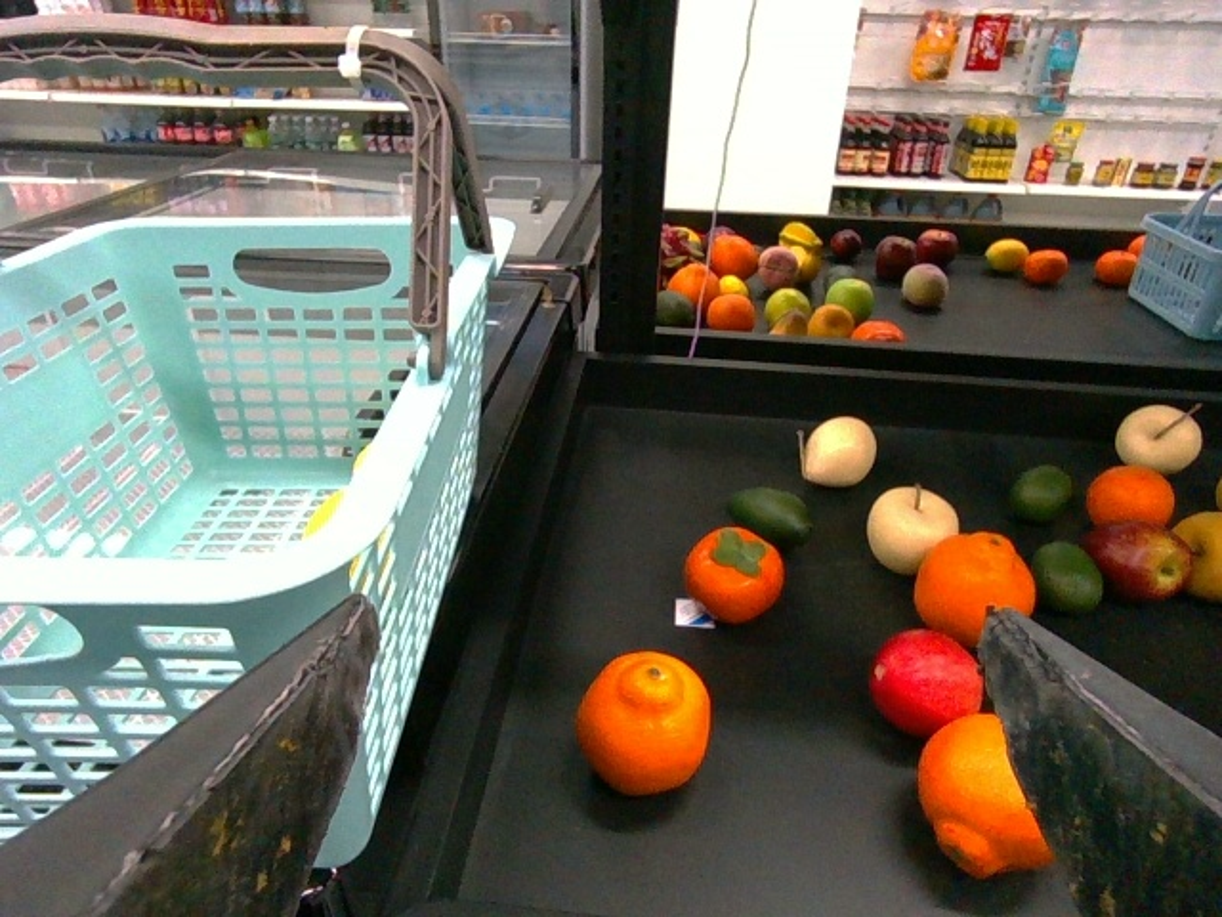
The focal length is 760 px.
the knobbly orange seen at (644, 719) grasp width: 0.092 m
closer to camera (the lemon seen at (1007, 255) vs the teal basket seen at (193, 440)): the teal basket
